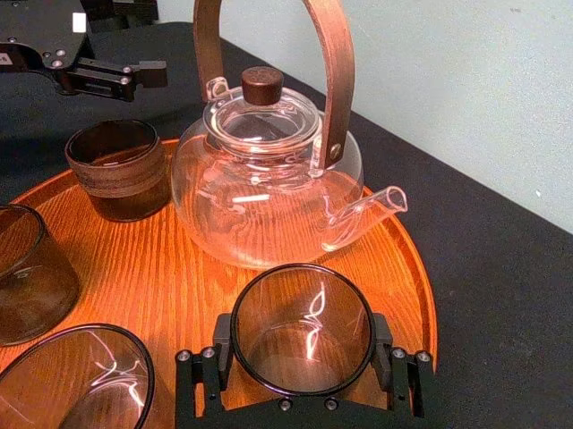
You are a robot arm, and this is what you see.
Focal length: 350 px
[request] Quick one: point column 446, row 169 or point column 523, row 154, which is farther out from the camera?
[reply] The more distant is point column 446, row 169.
[request] What's the range from the camera to point column 514, row 62?
[reply] Roughly 284 millimeters.
[request] Point column 448, row 136: less than 600 millimeters from camera? Yes or no?
[reply] Yes
[request] Find the depth of point column 57, row 36.
[reply] Approximately 248 millimeters.
[request] How much distance separates the camera from point column 360, row 23?
[reply] It's about 390 millimeters away.
[request] Point column 514, row 62 to point column 360, row 23, how far?
[reply] I get 174 millimeters.
[request] Tell me the distance from the viewpoint to point column 506, row 150.
[reply] About 320 millimeters from the camera.
[request] Straight-line distance, point column 57, row 36 to point column 448, row 136?
[reply] Roughly 351 millimeters in a straight line.
